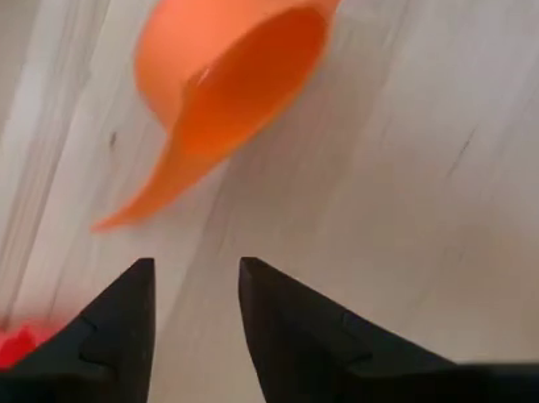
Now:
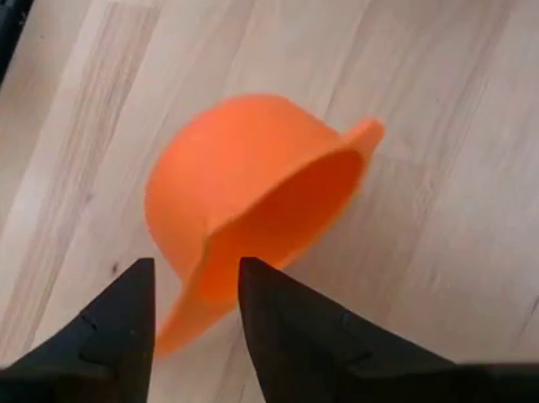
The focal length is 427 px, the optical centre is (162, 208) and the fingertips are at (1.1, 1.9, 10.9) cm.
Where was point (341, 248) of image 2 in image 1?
[307, 112]
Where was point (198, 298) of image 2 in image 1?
[180, 154]
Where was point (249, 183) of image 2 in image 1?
[218, 42]
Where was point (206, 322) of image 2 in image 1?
[188, 180]
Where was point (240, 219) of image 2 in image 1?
[213, 76]
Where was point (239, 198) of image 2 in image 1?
[210, 55]
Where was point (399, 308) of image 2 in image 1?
[355, 161]
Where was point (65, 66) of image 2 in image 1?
out of view
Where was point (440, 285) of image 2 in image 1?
[389, 138]
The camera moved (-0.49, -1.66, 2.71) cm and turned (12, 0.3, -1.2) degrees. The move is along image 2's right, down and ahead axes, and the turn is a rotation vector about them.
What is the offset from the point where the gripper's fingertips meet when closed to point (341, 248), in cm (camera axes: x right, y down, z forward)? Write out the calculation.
Match in image 1: (307, 112)
Lens distortion: small
With the camera's turn undone = (307, 112) rotated by (-12, -0.3, 1.2) degrees = (302, 206)
Shift in y = 206 - 248 = -42 px
Pixels from centre = 206 - 208 = -2 px
Depth = (focal length * move down - pixels from centre * move ahead) / shift = (427 * (-1.66) - (-2) * 2.71) / (-42) = (-708.82 - (-5.42)) / (-42) = -703.4 / (-42) = 16.7 cm
Right of the camera = (x - centre x) * depth / focal length = (341 - 162) * 16.7 / 427 = 7.0 cm
Down from the camera = (y - centre y) * depth / focal length = (248 - 208) * 16.7 / 427 = 1.6 cm
From the fingertips = (right, down, depth) - fingertips = (7.0, 1.6, 16.7) - (1.1, 1.9, 10.9) = (5.9, -0.3, 5.8) cm
Would the fingertips close on that exact spot? no
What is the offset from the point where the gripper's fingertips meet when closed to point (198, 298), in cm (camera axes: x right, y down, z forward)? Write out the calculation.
Match in image 1: (180, 154)
Lens distortion: small
With the camera's turn undone = (180, 154) rotated by (-12, -0.3, 1.2) degrees = (178, 244)
Shift in y = 244 - 298 = -54 px
Pixels from centre = 244 - 208 = 36 px
Depth = (focal length * move down - pixels from centre * move ahead) / shift = (427 * (-1.66) - 36 * 2.71) / (-54) = (-708.82 - 97.56) / (-54) = -806.38 / (-54) = 14.9 cm
Right of the camera = (x - centre x) * depth / focal length = (198 - 162) * 14.9 / 427 = 1.3 cm
Down from the camera = (y - centre y) * depth / focal length = (298 - 208) * 14.9 / 427 = 3.1 cm
From the fingertips = (right, down, depth) - fingertips = (1.3, 3.1, 14.9) - (1.1, 1.9, 10.9) = (0.2, 1.2, 4.0) cm
Would the fingertips close on that exact spot? no
